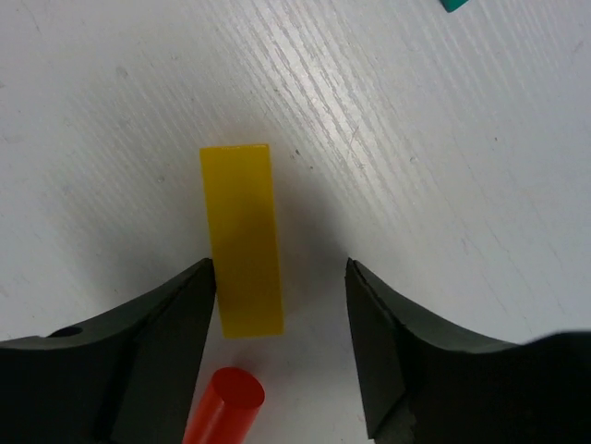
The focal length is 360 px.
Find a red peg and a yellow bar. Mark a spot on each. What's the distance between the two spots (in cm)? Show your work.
Red peg: pixel (226, 402), depth ≈ 14.4 cm
Yellow bar: pixel (242, 239), depth ≈ 13.4 cm
Difference in the image plane ≈ 6.6 cm
Depth difference = 14.4 − 13.4 = 1.0 cm
Total distance = √(difference in the image plane² + depth difference²) = √(6.6² + 1.0²) = 6.7 cm
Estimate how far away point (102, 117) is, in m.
0.135
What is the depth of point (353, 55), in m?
0.134
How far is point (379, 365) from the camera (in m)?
0.090
